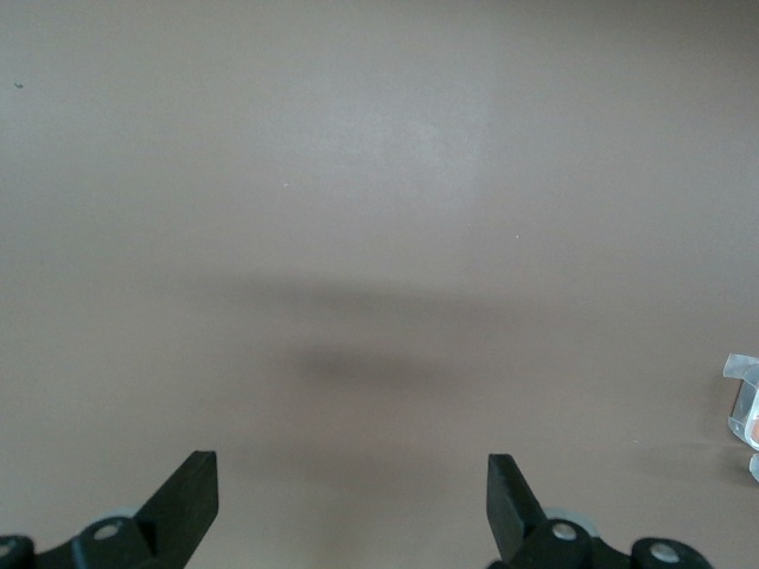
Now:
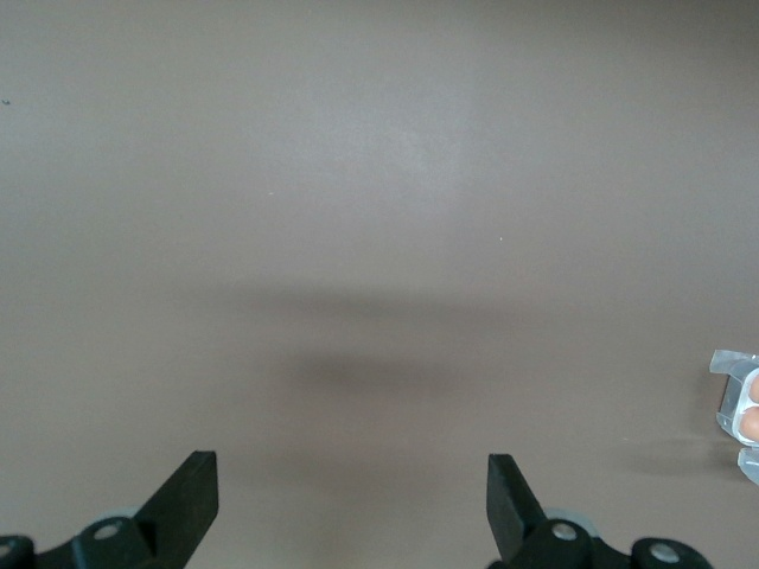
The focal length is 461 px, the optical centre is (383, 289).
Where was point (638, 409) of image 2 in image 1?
[650, 412]
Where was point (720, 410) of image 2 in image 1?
[732, 415]
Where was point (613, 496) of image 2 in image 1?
[621, 498]
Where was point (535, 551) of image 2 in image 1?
on the gripper
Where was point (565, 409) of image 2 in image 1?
[576, 410]
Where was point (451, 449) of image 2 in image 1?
[460, 448]
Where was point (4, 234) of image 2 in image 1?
[13, 219]
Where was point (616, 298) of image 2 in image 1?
[631, 299]
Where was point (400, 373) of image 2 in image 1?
[411, 370]
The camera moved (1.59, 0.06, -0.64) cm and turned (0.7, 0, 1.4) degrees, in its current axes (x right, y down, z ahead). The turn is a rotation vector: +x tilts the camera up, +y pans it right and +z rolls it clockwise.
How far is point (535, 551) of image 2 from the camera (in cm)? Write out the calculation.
Match in image 1: it moves with the camera, so can't triangulate
Depth ≈ 9.9 cm
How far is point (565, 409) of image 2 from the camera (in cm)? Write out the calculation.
Match in image 1: (576, 410)
Lens distortion: small
Corrected for the turn = (576, 410) rotated by (-0.7, 0, -1.4) degrees = (580, 411)
Disparity in x = 580 - 565 = 15 px
Pixels from centre = 580 - 383 = 197 px
Depth = (focal length × move right - pixels from centre × move ahead) / disparity = (461 × 1.59 - 197 × (-0.64)) / 15 = (732.99 - (-126.08)) / 15 = 859.07 / 15 = 57.3 cm
